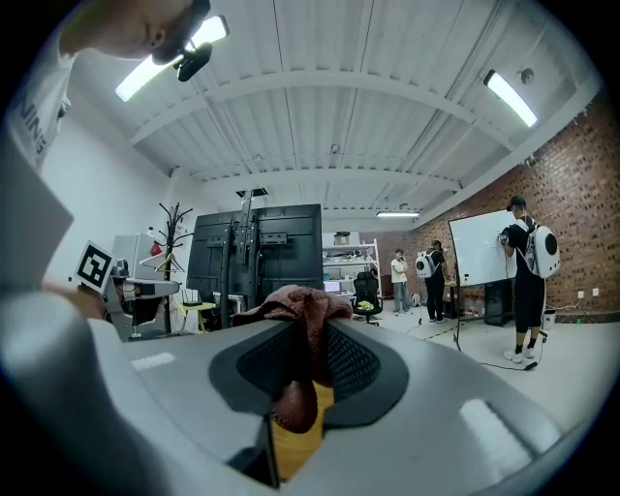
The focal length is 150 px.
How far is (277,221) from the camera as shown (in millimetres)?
1091

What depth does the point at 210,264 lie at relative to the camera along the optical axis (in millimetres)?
1052

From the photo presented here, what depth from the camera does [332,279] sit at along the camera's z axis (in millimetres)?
3730

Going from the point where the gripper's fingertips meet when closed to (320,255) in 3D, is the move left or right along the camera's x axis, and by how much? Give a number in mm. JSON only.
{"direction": "right", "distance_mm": 67}

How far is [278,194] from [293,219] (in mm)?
2271

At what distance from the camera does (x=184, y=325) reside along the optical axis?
5.049ft

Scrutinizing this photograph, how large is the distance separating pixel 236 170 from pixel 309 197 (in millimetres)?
1641

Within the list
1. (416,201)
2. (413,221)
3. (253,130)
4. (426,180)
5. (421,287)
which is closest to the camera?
(253,130)

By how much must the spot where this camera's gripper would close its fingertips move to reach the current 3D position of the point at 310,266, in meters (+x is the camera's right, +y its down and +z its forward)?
(-0.001, 0.093, 0.889)

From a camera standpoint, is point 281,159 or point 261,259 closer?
point 261,259

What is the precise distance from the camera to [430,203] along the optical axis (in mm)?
3170

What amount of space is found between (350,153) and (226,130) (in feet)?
5.932

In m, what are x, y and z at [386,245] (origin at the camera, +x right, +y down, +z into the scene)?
(2.362, -0.005, 4.333)

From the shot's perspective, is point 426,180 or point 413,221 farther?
point 413,221

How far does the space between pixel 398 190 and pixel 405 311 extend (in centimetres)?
303.9

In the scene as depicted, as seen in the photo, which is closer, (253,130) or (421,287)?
(253,130)

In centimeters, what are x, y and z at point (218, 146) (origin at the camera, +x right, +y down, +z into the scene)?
(-138.7, -147.5, 170.4)

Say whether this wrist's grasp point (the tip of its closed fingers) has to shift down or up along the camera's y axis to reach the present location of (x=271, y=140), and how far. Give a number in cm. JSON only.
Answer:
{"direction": "up", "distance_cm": 152.1}

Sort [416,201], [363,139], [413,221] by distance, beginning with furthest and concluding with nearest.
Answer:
[413,221], [416,201], [363,139]

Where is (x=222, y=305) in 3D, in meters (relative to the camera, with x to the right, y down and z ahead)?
(-0.593, 0.398, 0.840)

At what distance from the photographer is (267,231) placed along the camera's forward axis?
98.8 centimetres

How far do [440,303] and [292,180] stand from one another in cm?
369.7

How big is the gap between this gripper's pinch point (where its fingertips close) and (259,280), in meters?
0.971

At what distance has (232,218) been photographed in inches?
44.10

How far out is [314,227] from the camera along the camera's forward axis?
3.489ft

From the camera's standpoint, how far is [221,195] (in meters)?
2.749

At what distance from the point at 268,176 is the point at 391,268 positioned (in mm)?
3535
